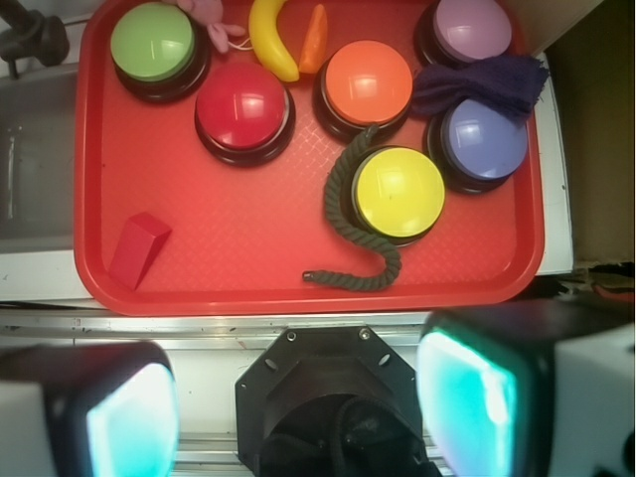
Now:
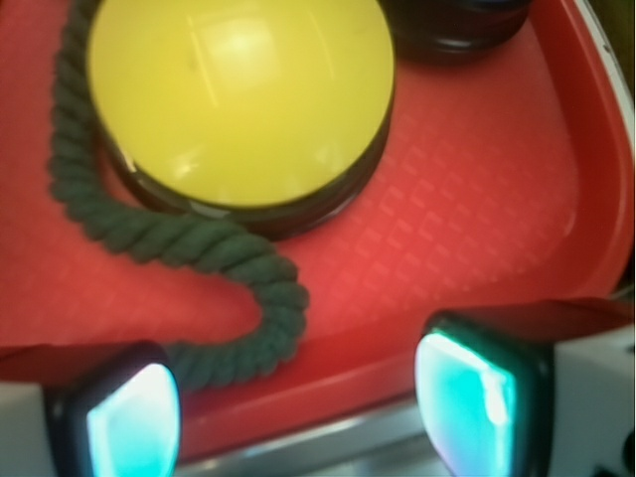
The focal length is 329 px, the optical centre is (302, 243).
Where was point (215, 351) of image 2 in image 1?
[364, 278]
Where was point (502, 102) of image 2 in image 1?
[488, 212]
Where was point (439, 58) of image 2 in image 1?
[464, 192]
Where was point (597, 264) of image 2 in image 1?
[511, 284]
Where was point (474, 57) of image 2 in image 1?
[479, 193]
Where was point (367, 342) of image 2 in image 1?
[414, 289]
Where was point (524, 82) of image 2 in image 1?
[500, 204]
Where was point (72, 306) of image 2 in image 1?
[314, 254]
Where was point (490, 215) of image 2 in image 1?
[471, 255]
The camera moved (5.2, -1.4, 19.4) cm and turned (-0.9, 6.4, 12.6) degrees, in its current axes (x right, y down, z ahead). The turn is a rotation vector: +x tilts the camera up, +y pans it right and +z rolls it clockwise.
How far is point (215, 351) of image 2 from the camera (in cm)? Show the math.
Same point in image 1: (364, 278)
Lens distortion: small
Without the rotation = (364, 278) rotated by (0.9, -6.4, -12.6) degrees = (332, 262)
Parallax in x = 332 - 215 = 117 px
Pixels from centre = 332 - 302 = 30 px
Depth = (focal length · move right - pixels from centre · move ahead) / parallax = (329 · 5.2 - 30 · 19.4) / 117 = (1710.8 - 582) / 117 = 1128.8 / 117 = 9.6 cm
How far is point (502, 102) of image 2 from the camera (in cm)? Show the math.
Same point in image 1: (488, 212)
Lens distortion: too large to triangulate
Estimated depth ≈ 11.8 cm
